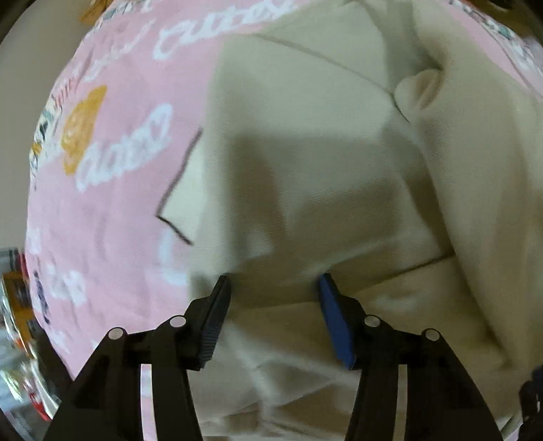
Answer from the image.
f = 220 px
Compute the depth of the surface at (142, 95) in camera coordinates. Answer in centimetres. ~16.9cm
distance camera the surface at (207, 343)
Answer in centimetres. ~7.5cm
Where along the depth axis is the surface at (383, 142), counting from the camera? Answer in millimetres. ~118mm
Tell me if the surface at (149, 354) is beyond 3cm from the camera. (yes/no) Yes
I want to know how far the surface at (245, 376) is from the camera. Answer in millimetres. ~129mm
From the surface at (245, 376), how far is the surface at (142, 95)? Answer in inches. ~10.5in
